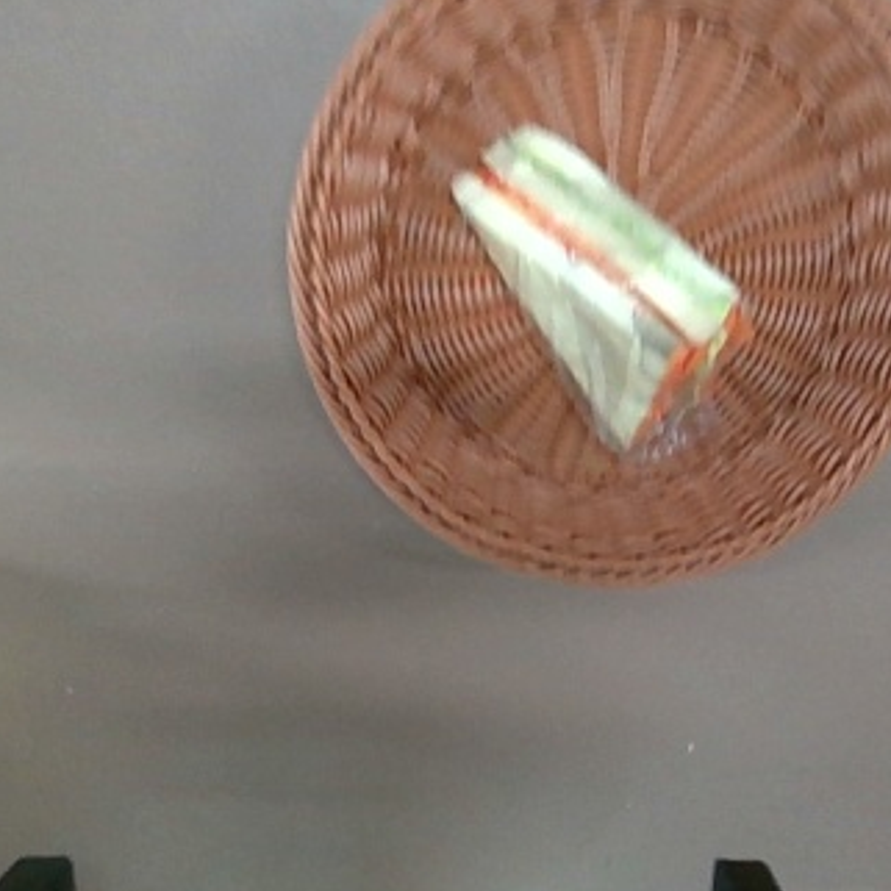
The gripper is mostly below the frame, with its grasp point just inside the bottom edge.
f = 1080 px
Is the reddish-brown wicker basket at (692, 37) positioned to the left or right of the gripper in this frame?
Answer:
right
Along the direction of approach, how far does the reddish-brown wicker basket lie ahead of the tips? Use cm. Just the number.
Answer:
35
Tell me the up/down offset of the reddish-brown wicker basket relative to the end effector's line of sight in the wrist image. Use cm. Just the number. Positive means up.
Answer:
+21
